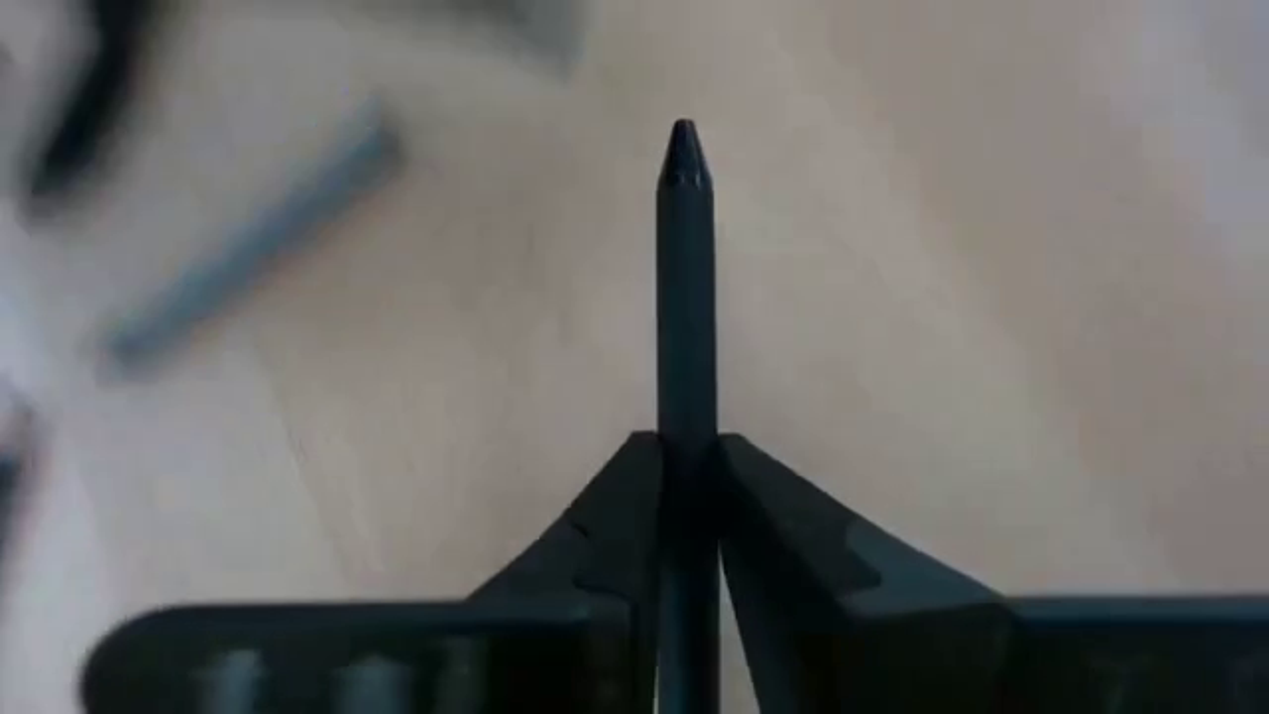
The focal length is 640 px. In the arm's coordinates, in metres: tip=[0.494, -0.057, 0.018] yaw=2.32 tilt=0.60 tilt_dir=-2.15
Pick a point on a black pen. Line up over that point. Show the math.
Black pen: at (685, 278)
Spot straight below the gripper: (694, 464)
Offset right in the image ≈ 0.000 m
Offset up in the image ≈ 0.028 m
Image right, in the arm's axes = (cos(yaw), sin(yaw)) = (cos(2.32), sin(2.32)) = (-0.681, 0.732)
Image up, in the arm's axes = (-sin(yaw), cos(yaw)) = (-0.732, -0.681)
Move = offset right × image right + offset up × image up = 0.000 × (-0.681, 0.732) + 0.028 × (-0.732, -0.681) = (-0.020, -0.019) m
Target = tip + move = (0.494, -0.057) + (-0.020, -0.019) = (0.474, -0.076) m
Length of the move = √((-0.020)² + (-0.019)²) = 0.028 m
Lined up before moving (within 0.02 m)? 0.028 ≥ 0.02, so no
